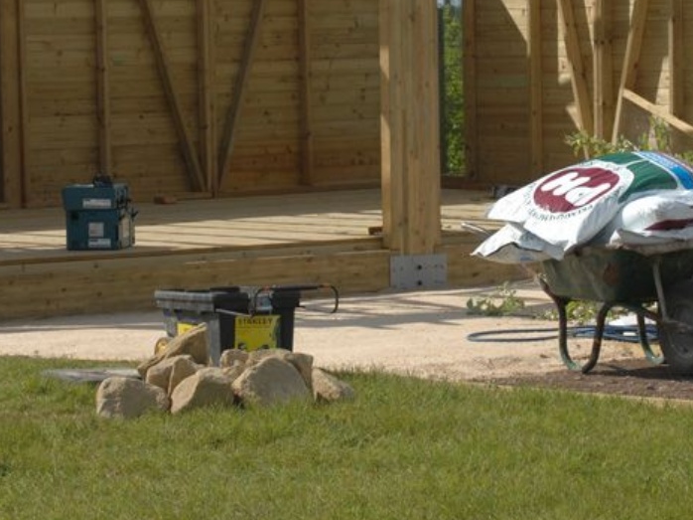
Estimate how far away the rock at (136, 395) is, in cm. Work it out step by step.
Opposite edges: (94, 399), (168, 400)
Real span ≈ 33.5 cm
Apparent span = √((168 - 94)² + (400 - 399)²) = 74 px
Focal length ≈ 2370 px
Distance = focal length × real span / apparent span = 2370 × 33.5 / 74 = 1072.9 cm
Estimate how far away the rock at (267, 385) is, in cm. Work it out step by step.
Opposite edges: (233, 388), (304, 379)
Real span ≈ 32.9 cm
Apparent span = √((304 - 233)² + (388 - 379)²) = 72 px
Distance = focal length × real span / apparent span = 2370 × 32.9 / 72 = 1083.0 cm
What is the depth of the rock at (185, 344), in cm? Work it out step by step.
Opposite edges: (153, 351), (210, 351)
Real span ≈ 28.8 cm
Apparent span = 210 - 153 = 57 px
Distance = focal length × real span / apparent span = 2370 × 28.8 / 57 = 1197.5 cm
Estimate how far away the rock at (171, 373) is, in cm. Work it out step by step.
Opposite edges: (153, 386), (187, 355)
Real span ≈ 21.5 cm
Apparent span = √((187 - 153)² + (386 - 355)²) = 46 px
Distance = focal length × real span / apparent span = 2370 × 21.5 / 46 = 1107.7 cm
